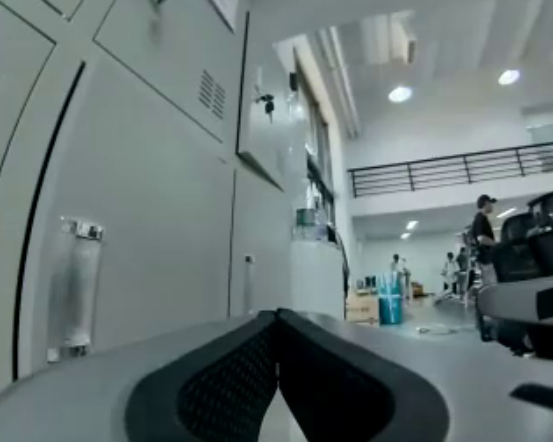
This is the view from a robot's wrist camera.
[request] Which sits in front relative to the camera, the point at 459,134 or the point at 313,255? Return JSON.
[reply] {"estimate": "point at 313,255"}
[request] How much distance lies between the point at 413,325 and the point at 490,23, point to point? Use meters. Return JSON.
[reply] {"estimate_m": 5.18}
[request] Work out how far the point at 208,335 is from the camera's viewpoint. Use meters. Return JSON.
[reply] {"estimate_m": 0.09}
